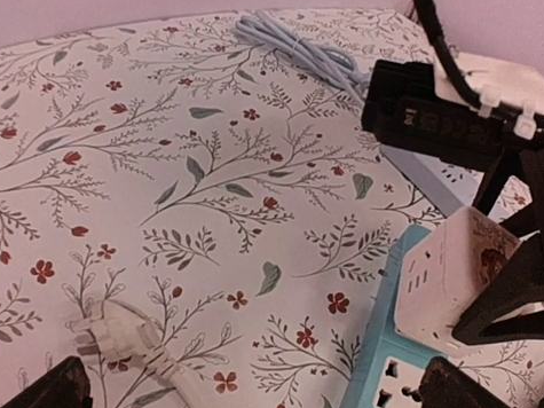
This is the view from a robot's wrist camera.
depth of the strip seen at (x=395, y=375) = 20.4cm
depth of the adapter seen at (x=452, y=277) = 17.0cm
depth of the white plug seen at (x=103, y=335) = 20.6cm
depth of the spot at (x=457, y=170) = 34.1cm
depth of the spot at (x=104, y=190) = 27.6cm
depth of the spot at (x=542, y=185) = 13.2cm
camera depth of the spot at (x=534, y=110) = 10.2cm
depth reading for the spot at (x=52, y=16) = 38.3cm
